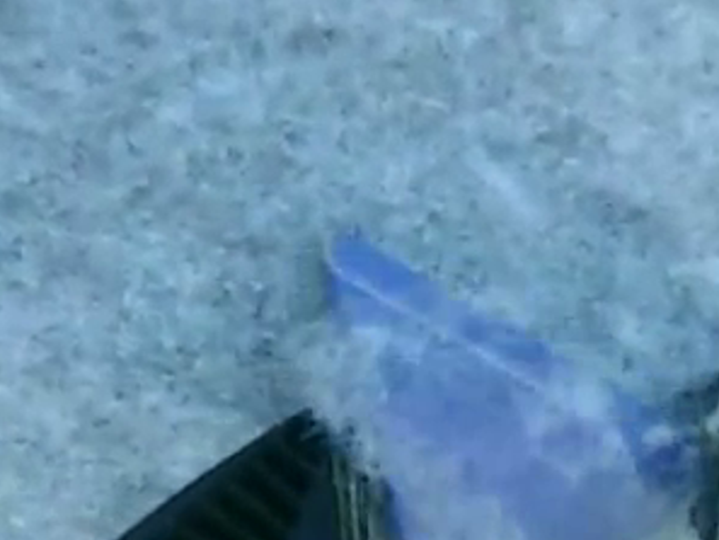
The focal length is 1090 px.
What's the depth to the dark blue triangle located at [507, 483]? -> approximately 11.3 centimeters
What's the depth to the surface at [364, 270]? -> approximately 10.9 centimeters
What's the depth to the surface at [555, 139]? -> approximately 10.3 centimeters
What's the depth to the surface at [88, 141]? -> approximately 10.6 centimeters
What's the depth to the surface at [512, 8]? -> approximately 9.7 centimeters
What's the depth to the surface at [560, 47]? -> approximately 9.9 centimeters
